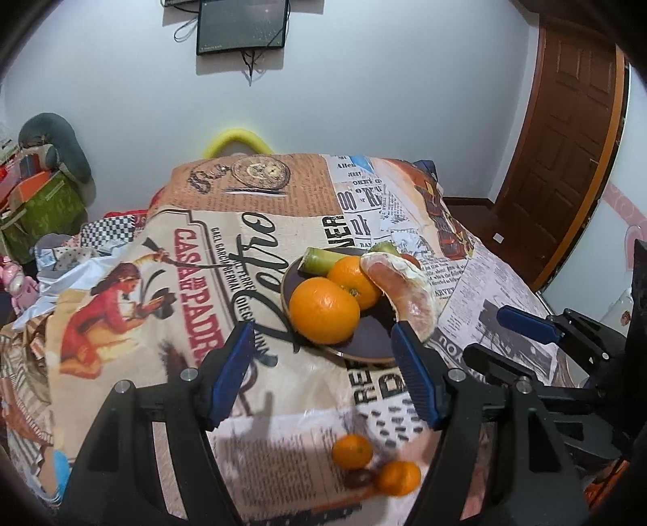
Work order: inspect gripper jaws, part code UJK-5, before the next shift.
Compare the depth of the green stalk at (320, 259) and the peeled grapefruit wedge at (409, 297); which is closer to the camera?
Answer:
the peeled grapefruit wedge
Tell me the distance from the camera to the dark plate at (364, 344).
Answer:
246 millimetres
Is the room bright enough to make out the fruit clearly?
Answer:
Yes, it's well lit.
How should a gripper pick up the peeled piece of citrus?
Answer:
Gently, with a light squeeze.
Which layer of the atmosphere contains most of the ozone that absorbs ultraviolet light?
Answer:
Most of that ozone is in the stratosphere.
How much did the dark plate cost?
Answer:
Can't tell from the photo.
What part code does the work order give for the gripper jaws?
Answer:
The part code is UJK-5.
